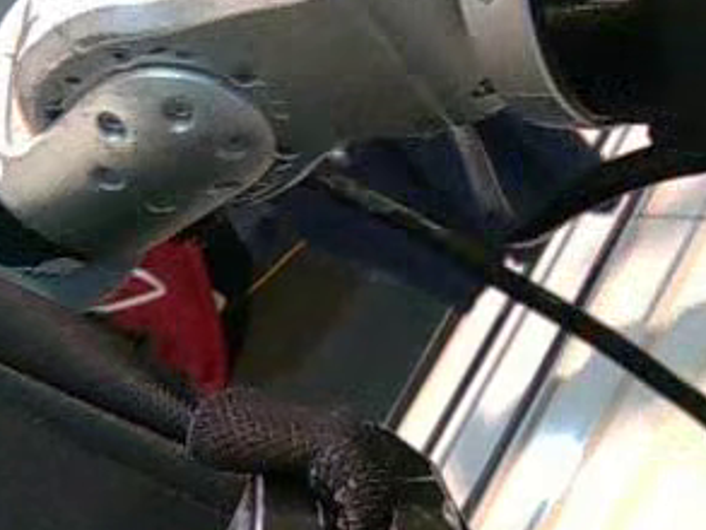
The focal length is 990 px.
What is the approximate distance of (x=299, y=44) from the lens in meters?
0.155

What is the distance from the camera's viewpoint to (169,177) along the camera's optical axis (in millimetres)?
187

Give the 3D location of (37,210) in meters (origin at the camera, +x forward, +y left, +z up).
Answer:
(0.199, 0.065, 0.011)

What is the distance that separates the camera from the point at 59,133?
0.187m

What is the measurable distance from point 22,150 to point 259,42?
0.063 m

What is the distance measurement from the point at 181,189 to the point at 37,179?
3.1 centimetres

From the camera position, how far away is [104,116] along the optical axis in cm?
18.0

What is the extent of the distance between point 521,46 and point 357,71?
0.105 ft

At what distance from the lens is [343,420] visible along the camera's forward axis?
94 mm

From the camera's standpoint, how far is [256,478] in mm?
90

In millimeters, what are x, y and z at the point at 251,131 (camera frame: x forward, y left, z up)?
(178, 18, 24)

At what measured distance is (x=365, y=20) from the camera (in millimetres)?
148

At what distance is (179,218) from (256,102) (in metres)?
0.038

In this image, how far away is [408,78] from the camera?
0.523ft

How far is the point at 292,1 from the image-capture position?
0.147 metres

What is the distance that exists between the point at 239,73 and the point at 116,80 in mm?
24

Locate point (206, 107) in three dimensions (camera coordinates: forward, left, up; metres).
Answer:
(0.173, 0.026, 0.027)
